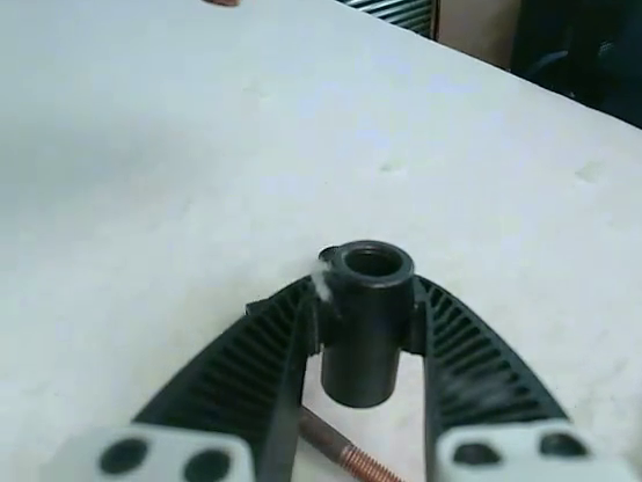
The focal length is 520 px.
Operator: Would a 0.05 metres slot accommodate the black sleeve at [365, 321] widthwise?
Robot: yes
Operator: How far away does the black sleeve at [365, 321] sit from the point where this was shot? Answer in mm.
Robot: around 117 millimetres
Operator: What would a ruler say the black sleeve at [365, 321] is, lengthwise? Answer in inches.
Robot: around 1.6 inches
